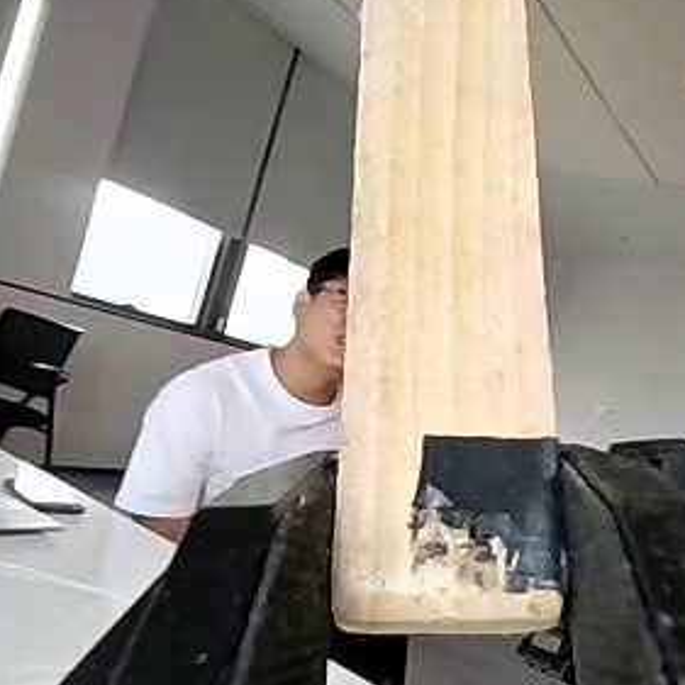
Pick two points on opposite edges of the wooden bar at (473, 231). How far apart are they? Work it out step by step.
Actual span ~ 2.8 cm
Opposite edges: (352, 231), (539, 231)
Span in pixels = 539 - 352 = 187 px
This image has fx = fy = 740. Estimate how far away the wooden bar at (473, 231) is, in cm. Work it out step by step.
Distance = focal length * actual span / span in pixels = 740 * 2.8 / 187 = 11.1 cm
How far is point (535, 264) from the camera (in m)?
0.109
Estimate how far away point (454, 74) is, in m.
0.120
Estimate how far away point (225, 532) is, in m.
0.072
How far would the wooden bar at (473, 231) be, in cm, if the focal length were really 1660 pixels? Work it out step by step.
Distance = focal length * actual span / span in pixels = 1660 * 2.8 / 187 = 24.9 cm
